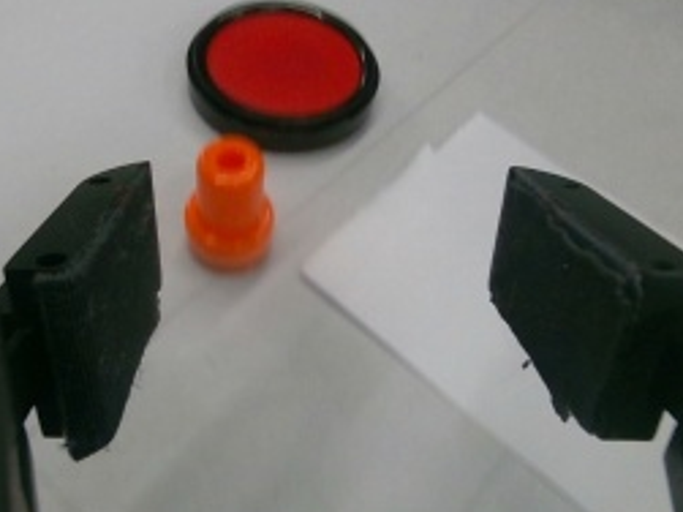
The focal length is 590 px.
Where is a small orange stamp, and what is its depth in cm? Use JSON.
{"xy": [232, 208], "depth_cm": 15.6}
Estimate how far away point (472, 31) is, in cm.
25.1
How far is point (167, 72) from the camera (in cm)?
21.8
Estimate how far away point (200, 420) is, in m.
0.151
